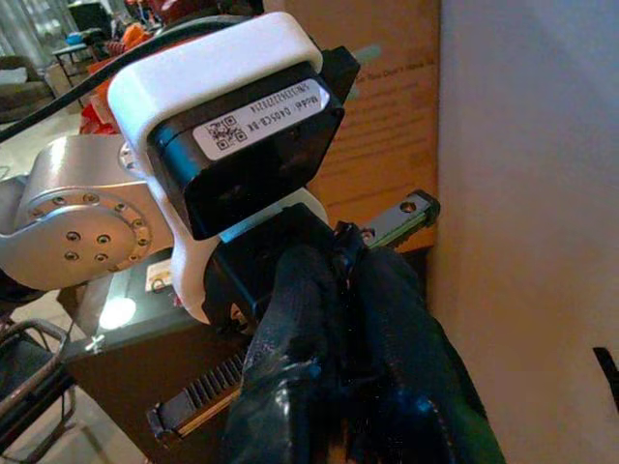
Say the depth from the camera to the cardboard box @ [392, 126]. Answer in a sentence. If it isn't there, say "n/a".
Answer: Measured from the camera, the cardboard box @ [392, 126] is 46.8 centimeters away.
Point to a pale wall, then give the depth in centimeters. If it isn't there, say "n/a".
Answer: [531, 193], 36.2 centimeters
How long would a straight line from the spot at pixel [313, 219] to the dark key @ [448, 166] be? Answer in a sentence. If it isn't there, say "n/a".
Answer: n/a
